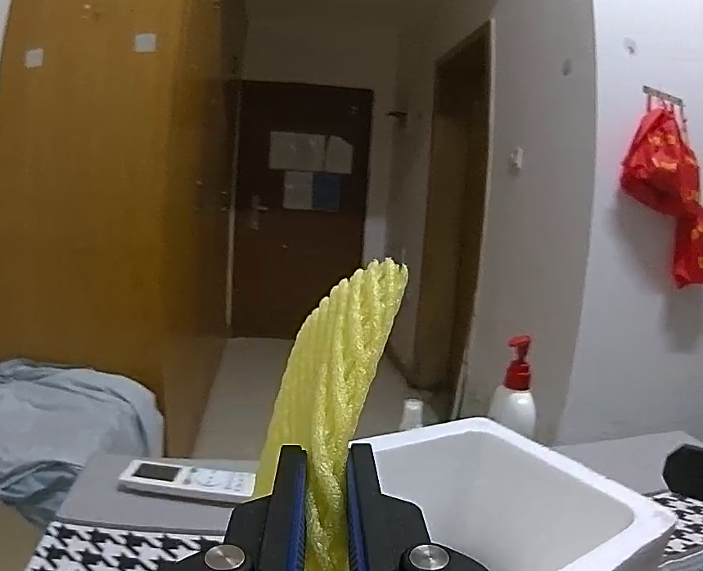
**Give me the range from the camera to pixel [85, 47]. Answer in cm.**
122.6 cm

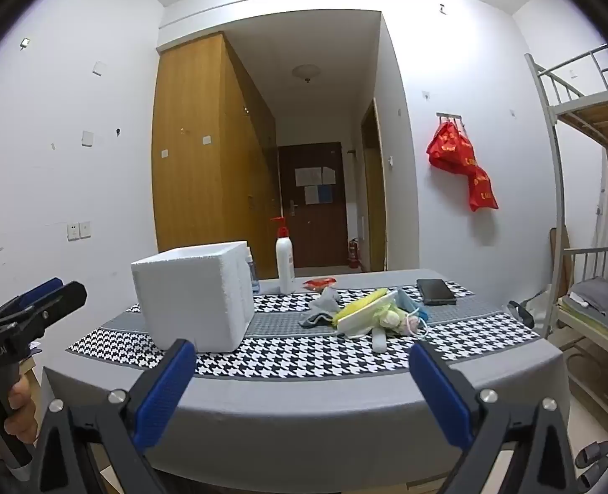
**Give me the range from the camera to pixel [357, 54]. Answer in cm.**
202.4 cm

